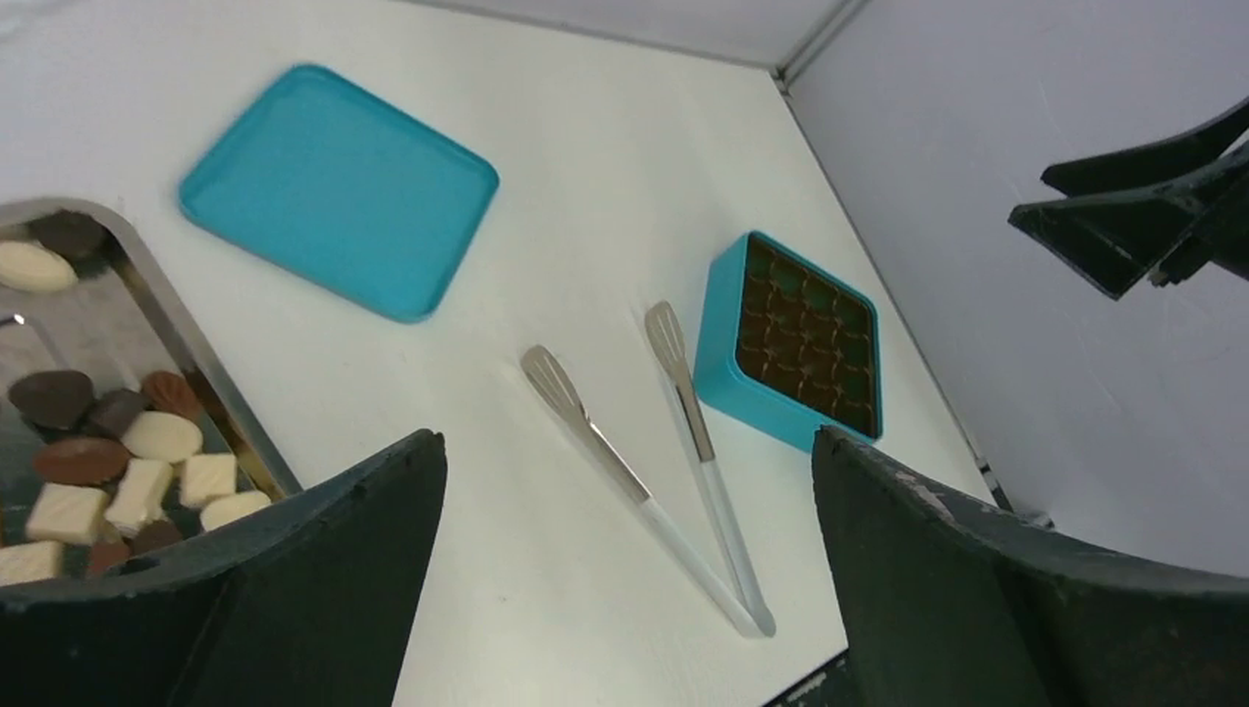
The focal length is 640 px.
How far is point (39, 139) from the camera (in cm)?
39.8
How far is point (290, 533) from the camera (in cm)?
8.5
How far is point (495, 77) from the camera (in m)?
0.630
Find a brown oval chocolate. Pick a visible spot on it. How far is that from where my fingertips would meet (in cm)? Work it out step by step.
Where the fingertips would meet: at (626, 435), depth: about 14.9 cm
Brown oval chocolate: at (80, 460), depth: about 32.7 cm
Forward = object depth - fingertip depth = 32.7 - 14.9 = 17.8 cm
Right of the fingertips: about -28.6 cm
Down from the fingertips: about 3.6 cm
Straight-line distance = sqrt(forward^2 + right^2 + down^2) = sqrt(17.8^2 + (-28.6)^2 + 3.6^2) = 33.9 cm
